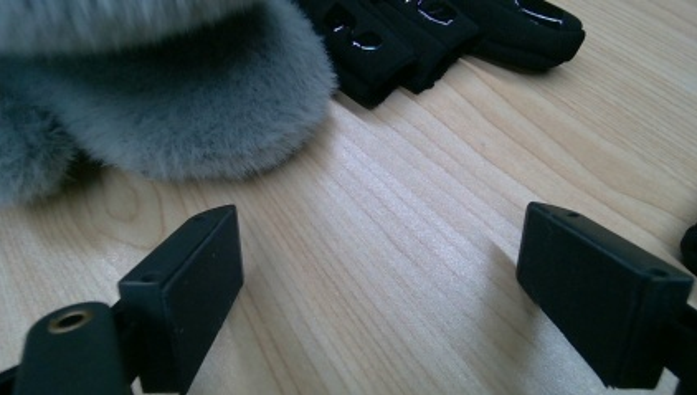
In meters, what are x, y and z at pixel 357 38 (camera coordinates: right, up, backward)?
(0.003, 0.057, -0.129)

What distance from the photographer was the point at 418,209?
0.371 ft

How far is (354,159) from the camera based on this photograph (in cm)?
12.2

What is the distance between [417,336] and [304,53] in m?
0.08

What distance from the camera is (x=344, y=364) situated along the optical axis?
0.09 metres

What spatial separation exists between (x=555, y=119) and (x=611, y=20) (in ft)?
0.23

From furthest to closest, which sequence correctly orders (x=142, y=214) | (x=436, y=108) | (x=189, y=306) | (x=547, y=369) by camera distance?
1. (x=436, y=108)
2. (x=142, y=214)
3. (x=547, y=369)
4. (x=189, y=306)

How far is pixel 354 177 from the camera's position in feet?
0.39

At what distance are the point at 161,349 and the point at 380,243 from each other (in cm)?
6.5

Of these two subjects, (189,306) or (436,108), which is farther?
(436,108)

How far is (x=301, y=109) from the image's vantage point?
0.352 ft

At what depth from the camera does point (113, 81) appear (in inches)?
3.94

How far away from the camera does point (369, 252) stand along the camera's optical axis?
0.11m

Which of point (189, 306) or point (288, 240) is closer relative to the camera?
point (189, 306)

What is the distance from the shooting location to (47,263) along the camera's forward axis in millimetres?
104

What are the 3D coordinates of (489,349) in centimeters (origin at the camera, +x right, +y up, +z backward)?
(3.7, -4.0, -9.3)

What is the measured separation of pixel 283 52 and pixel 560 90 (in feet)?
0.35

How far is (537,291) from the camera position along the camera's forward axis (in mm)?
84

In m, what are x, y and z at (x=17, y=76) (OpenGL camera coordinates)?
(-0.092, 0.033, -0.099)

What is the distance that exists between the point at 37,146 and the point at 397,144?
106 mm

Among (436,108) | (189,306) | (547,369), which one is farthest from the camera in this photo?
(436,108)

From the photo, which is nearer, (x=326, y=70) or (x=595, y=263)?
(x=595, y=263)
